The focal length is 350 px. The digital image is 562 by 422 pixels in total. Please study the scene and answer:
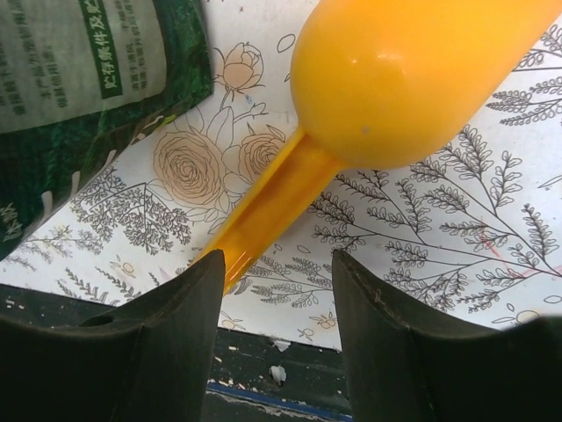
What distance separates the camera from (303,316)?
196 millimetres

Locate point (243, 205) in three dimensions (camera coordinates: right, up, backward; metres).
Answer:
(-0.016, 0.004, -0.146)

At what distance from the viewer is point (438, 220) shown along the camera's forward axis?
0.146m

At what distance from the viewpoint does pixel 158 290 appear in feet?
0.324

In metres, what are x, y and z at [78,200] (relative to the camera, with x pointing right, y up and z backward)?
(-0.120, 0.008, -0.203)

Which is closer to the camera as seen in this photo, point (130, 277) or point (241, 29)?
point (241, 29)

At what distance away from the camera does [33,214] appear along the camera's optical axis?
0.100m

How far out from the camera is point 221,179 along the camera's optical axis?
16.7 cm

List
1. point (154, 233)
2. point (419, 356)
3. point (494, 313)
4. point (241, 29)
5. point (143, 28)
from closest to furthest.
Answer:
point (419, 356)
point (143, 28)
point (241, 29)
point (494, 313)
point (154, 233)

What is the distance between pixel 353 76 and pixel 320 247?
96 mm

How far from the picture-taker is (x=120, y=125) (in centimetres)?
11.1

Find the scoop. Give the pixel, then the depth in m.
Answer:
(413, 79), 0.085 m

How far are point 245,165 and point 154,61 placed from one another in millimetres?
61

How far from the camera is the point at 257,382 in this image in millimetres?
244

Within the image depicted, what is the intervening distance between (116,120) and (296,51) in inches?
2.37

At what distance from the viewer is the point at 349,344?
0.110 metres

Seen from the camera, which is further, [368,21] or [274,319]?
[274,319]

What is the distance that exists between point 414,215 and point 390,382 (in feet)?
0.305
